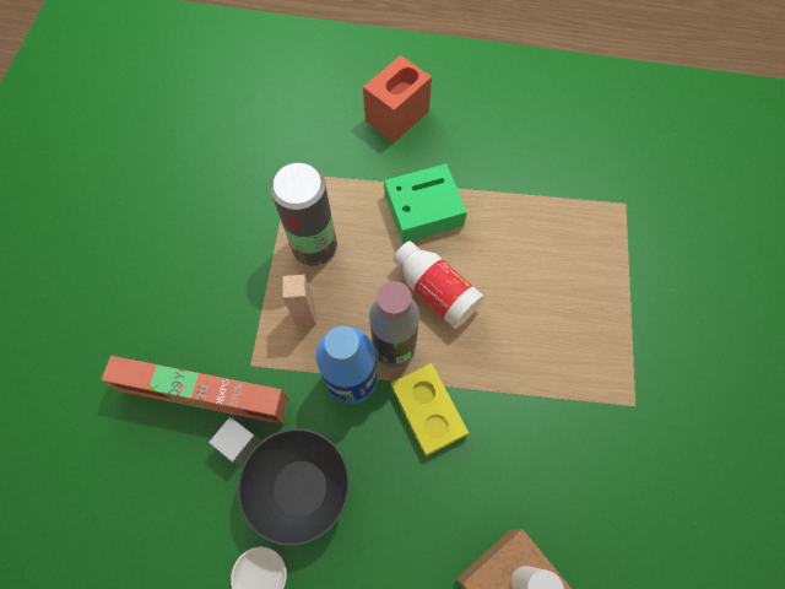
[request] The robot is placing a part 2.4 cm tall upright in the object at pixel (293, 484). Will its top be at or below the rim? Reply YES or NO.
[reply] YES
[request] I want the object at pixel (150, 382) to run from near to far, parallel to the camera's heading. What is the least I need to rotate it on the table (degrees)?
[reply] 78
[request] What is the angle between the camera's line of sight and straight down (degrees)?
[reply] 22
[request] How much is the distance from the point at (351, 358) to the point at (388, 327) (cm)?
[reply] 4.4
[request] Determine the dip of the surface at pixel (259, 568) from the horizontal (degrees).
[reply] 0
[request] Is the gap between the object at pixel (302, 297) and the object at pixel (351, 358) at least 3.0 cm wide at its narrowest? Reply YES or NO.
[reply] YES
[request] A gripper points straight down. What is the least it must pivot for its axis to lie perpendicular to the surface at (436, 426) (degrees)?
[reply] 0
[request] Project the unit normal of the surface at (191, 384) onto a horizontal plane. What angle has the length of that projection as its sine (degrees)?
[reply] 0
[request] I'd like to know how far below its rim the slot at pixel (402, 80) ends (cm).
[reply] 2.1
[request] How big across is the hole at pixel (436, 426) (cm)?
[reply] 2.4
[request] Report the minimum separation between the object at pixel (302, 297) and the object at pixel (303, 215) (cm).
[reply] 4.6
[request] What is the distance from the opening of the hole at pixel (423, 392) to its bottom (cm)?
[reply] 0.8
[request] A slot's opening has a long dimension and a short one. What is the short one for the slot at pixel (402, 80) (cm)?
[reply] 2.5
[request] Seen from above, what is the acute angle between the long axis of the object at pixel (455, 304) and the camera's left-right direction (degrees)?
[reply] 45
